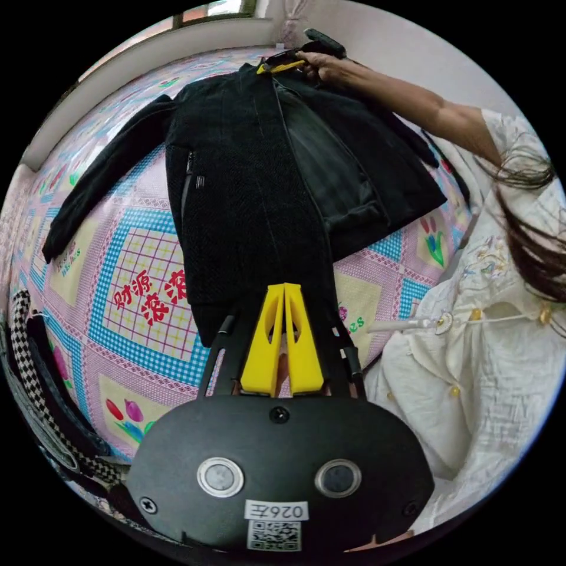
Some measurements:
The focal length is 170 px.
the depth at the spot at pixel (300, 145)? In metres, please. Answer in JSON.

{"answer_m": 0.226}

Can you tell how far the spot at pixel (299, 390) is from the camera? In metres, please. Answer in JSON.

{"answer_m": 0.061}

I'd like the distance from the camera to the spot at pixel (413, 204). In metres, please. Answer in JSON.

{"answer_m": 0.254}

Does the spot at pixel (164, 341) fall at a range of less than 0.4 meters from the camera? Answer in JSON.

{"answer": true}

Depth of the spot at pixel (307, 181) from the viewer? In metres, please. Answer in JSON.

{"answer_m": 0.226}

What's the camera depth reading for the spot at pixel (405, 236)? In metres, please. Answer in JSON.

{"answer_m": 0.266}

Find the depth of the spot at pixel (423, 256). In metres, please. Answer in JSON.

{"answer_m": 0.279}

